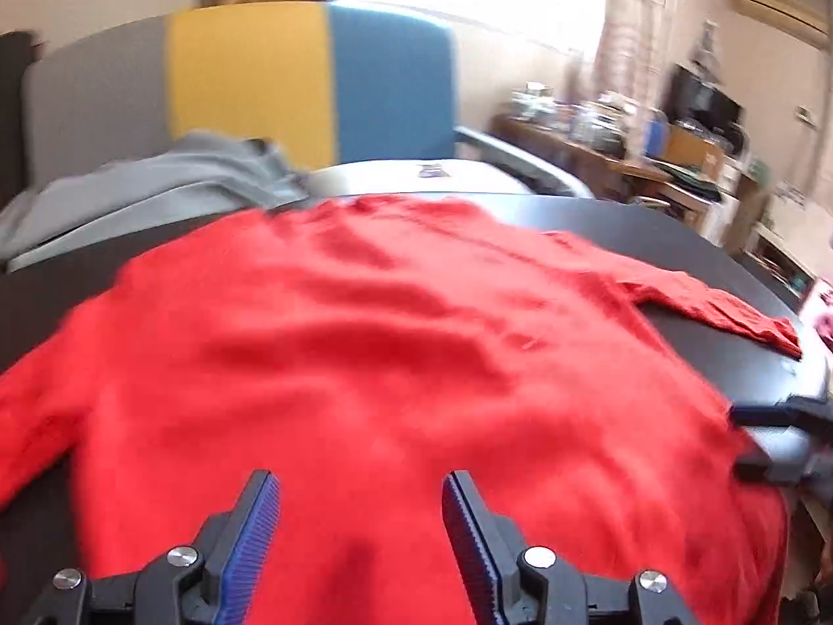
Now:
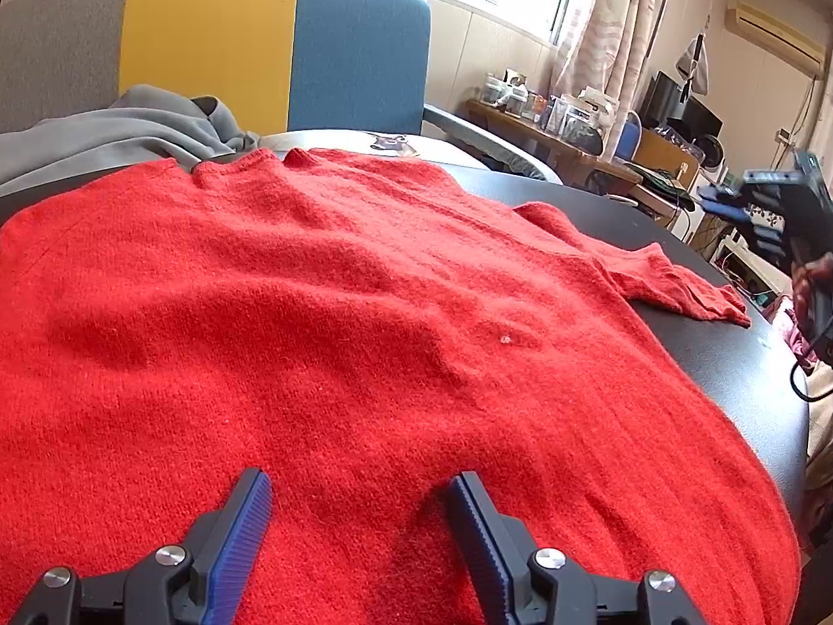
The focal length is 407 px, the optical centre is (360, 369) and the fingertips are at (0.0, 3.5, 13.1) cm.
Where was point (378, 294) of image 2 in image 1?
[437, 314]
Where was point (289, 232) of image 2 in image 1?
[366, 273]
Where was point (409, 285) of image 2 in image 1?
[459, 311]
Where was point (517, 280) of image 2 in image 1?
[541, 296]
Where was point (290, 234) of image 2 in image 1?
[367, 275]
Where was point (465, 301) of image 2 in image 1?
[499, 319]
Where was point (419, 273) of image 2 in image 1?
[465, 300]
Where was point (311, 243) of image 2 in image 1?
[385, 282]
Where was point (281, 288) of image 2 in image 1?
[370, 315]
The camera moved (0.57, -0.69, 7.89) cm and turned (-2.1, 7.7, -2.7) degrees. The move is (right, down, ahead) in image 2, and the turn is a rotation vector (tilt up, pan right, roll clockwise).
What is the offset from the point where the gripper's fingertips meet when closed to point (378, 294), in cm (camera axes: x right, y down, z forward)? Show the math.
Match in image 1: (437, 314)
Lens distortion: small
With the camera's turn undone = (437, 314) rotated by (2.1, -7.7, 2.7) degrees = (385, 302)
Disparity in y = 302 - 294 = 8 px, too small to triangulate
Depth by eye ≈ 17.7 cm
Right of the camera = (x - centre x) × depth / focal length = (378 - 360) × 17.7 / 407 = 0.8 cm
Down from the camera = (y - centre y) × depth / focal length = (294 - 369) × 17.7 / 407 = -3.3 cm
From the fingertips = (right, down, depth) - fingertips = (0.8, -3.3, 17.7) - (0.0, 3.5, 13.1) = (0.8, -6.8, 4.6) cm
Between the fingers? no
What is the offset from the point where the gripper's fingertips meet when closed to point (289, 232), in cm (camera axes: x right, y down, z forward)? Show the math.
Match in image 1: (366, 273)
Lens distortion: too large to triangulate
Depth by eye ≈ 20.6 cm
Right of the camera ≈ -3.8 cm
Down from the camera ≈ -7.3 cm
From the fingertips = (right, down, depth) - fingertips = (-3.8, -7.3, 20.6) - (0.0, 3.5, 13.1) = (-3.8, -10.8, 7.5) cm
Between the fingers? no
